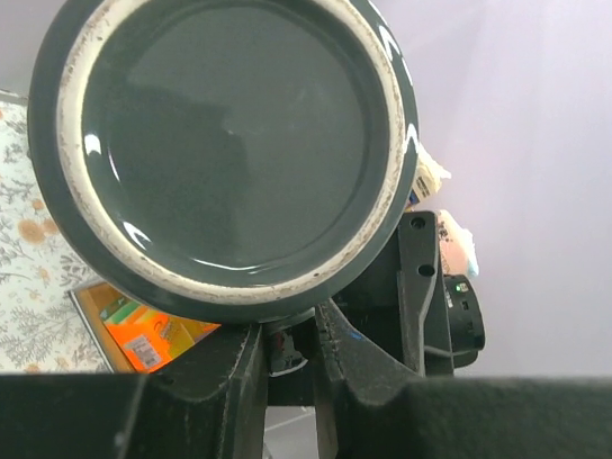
Input: How far away does the spot at x=423, y=74 sit from the point where this was shot?
Output: Seen from the camera, the spot at x=423, y=74 lies at a depth of 73 cm.
Input: Estimate how far from the lens the spot at x=77, y=367 is.
Output: The spot at x=77, y=367 has a depth from the camera of 59 cm.
Input: What depth does the camera see the spot at x=550, y=222 at?
Output: In camera coordinates, the spot at x=550, y=222 has a depth of 70 cm.
